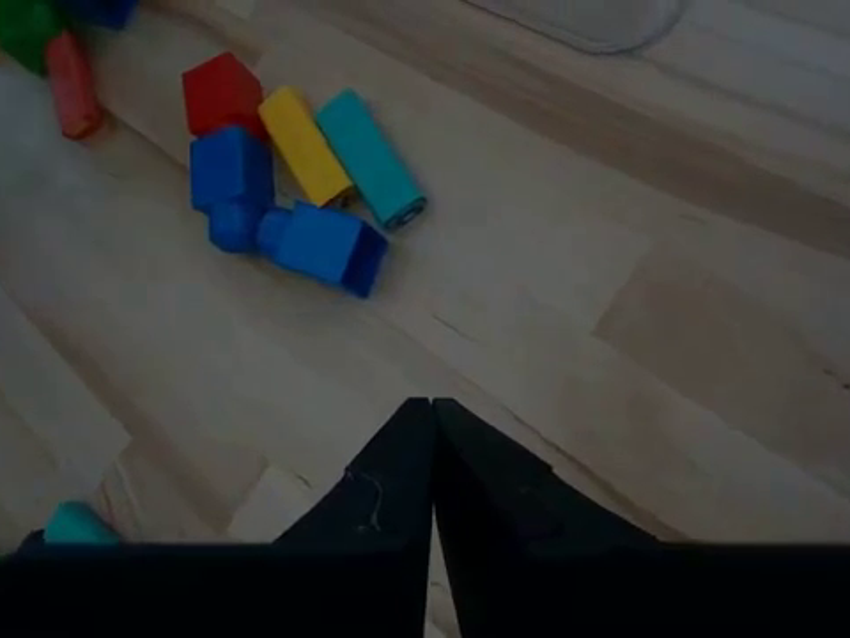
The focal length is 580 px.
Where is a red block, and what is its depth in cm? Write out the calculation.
Location: (222, 85)
Endpoints: (186, 102), (262, 95)
Apparent size = √((262 − 186)² + (102 − 95)²) = 76 px
Physical size ≈ 4.0 cm
Depth = focal length × physical size ÷ apparent size = 580 × 4.0 ÷ 76 = 30.5 cm
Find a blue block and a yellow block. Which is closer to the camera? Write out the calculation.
Blue block: at (321, 241), depth ≈ 26.0 cm
Yellow block: at (285, 112), depth ≈ 30.1 cm
Comparison: 26.0 < 30.1
Closer to the camera: blue block
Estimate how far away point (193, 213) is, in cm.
33.2
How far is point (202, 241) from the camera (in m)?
0.33
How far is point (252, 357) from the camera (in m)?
0.30
